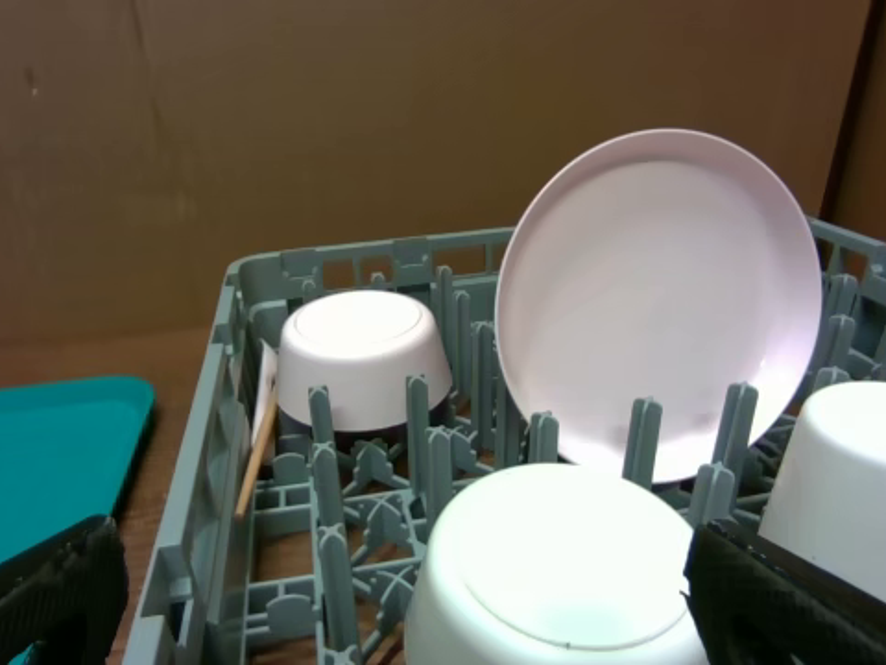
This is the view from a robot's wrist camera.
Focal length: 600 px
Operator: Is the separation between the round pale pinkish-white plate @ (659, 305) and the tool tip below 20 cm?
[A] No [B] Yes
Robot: [A]
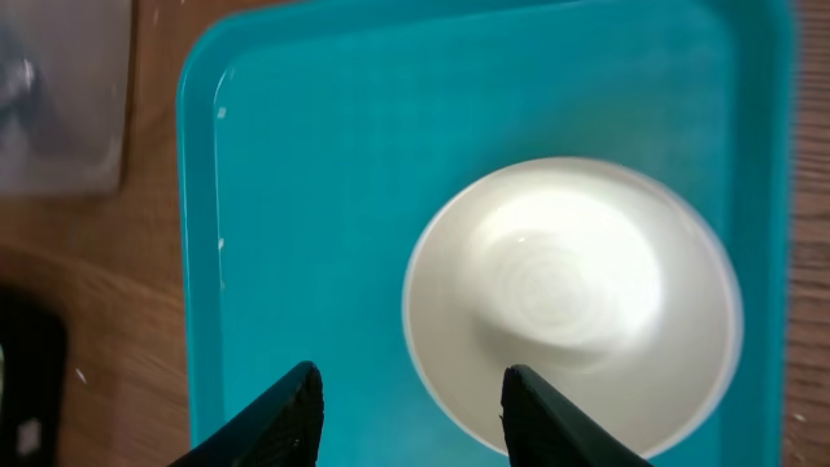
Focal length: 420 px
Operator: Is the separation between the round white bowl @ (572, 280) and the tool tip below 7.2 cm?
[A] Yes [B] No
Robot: [B]
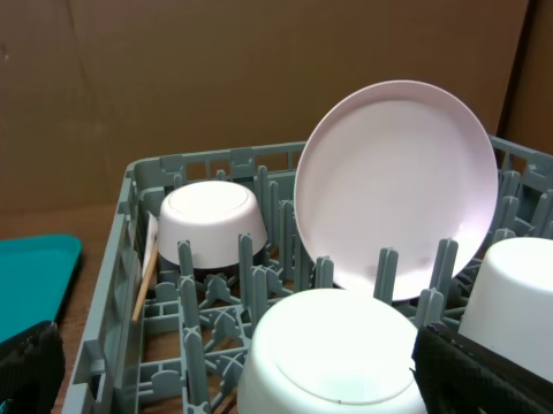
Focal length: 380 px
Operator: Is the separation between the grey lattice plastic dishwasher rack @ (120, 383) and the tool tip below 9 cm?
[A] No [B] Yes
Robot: [A]
